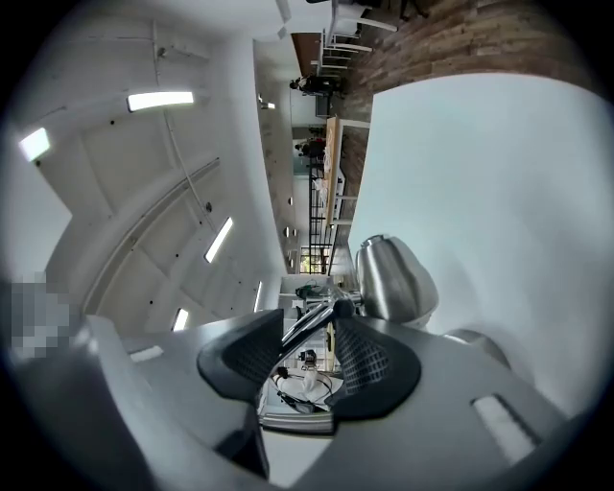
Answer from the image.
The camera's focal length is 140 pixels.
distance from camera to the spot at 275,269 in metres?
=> 6.52 m.
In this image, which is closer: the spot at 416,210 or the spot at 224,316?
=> The spot at 416,210.
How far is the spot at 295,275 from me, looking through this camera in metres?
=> 5.38 m.
